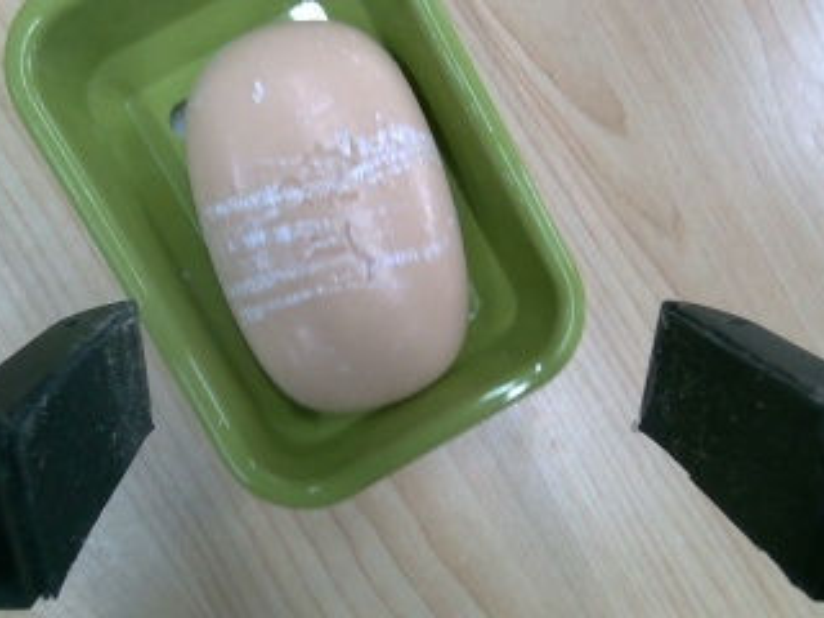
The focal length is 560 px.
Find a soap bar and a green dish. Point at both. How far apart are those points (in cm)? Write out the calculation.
Soap bar: at (330, 225), depth ~ 12.0 cm
Green dish: at (106, 57), depth ~ 13.4 cm
Offset in the image plane ~ 7.0 cm
Depth offset = 13.4 - 12.0 = 1.4 cm
Straight-line distance = sqrt(offset in the image plane**2 + depth offset**2) = sqrt(7.0**2 + 1.4**2) = 7.1 cm
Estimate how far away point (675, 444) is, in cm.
8.7
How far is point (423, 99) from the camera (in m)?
0.142
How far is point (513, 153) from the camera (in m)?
0.128
